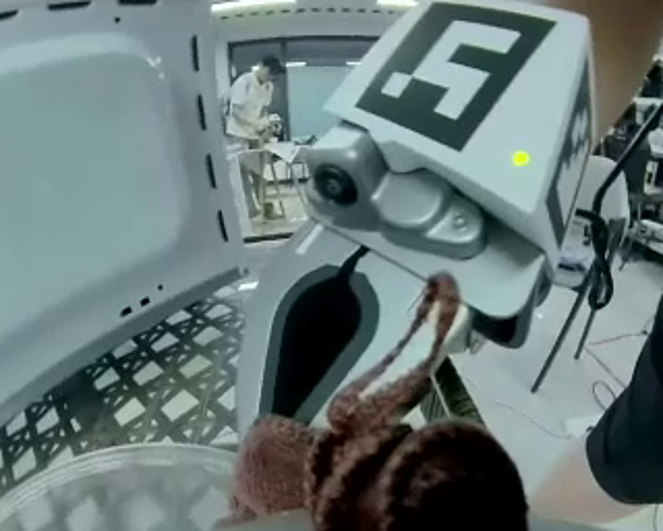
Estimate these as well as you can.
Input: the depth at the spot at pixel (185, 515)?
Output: About 131 mm
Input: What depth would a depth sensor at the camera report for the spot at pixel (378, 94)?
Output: About 106 mm
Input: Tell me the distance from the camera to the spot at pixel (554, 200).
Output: About 75 mm
